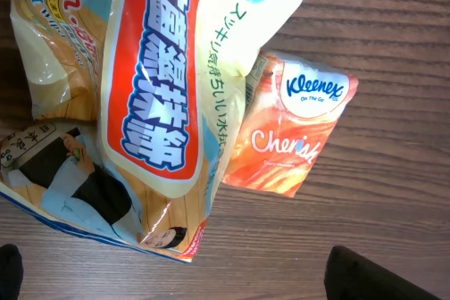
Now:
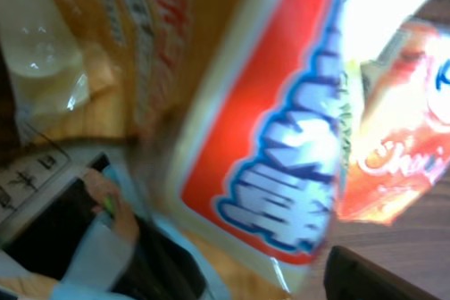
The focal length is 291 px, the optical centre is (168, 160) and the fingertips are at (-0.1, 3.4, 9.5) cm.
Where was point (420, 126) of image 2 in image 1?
[282, 119]
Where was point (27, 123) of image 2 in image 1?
[37, 112]
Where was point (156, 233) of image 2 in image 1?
[106, 174]
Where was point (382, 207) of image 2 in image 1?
[281, 183]
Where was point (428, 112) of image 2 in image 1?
[286, 110]
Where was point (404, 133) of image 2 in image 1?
[273, 124]
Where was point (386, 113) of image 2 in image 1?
[261, 110]
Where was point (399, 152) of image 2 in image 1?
[272, 136]
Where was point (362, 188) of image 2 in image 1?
[255, 162]
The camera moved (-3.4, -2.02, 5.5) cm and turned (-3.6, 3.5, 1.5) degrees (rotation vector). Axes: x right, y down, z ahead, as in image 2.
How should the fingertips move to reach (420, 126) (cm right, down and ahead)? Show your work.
Same point in image 1: (282, 119)
Lens distortion: small
Without the rotation = (282, 119) rotated by (3.6, -3.5, -1.5) degrees = (262, 99)
Parallax in x = 262 - 420 = -158 px
Pixels from centre = 262 - 168 = 94 px
Depth = (focal length * move right - pixels from centre * move ahead) / parallax = (291 * (-3.4) - 94 * 5.5) / (-158) = (-989.4 - 517) / (-158) = -1506.4 / (-158) = 9.5 cm
Right of the camera = (x - centre x) * depth / focal length = (420 - 168) * 9.5 / 291 = 8.2 cm
Down from the camera = (y - centre y) * depth / focal length = (126 - 160) * 9.5 / 291 = -1.1 cm
From the fingertips = (right, down, depth) - fingertips = (8.2, -1.1, 9.5) - (-0.1, 3.4, 9.5) = (8.3, -4.5, 0.0) cm
Between the fingers? no
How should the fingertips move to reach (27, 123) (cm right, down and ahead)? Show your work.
Same point in image 1: (37, 112)
Lens distortion: small
Without the rotation = (37, 112) rotated by (3.6, -3.5, -1.5) degrees = (12, 95)
Parallax in y = 95 - 123 = -28 px
Pixels from centre = 95 - 160 = -65 px
Depth = (focal length * move down - pixels from centre * move ahead) / parallax = (291 * (-2.02) - (-65) * 5.5) / (-28) = (-587.82 - (-357.5)) / (-28) = -230.32 / (-28) = 8.2 cm
Right of the camera = (x - centre x) * depth / focal length = (27 - 168) * 8.2 / 291 = -4.0 cm
Down from the camera = (y - centre y) * depth / focal length = (123 - 160) * 8.2 / 291 = -1.0 cm
From the fingertips = (right, down, depth) - fingertips = (-4.0, -1.0, 8.2) - (-0.1, 3.4, 9.5) = (-3.9, -4.4, -1.3) cm
Between the fingers? no
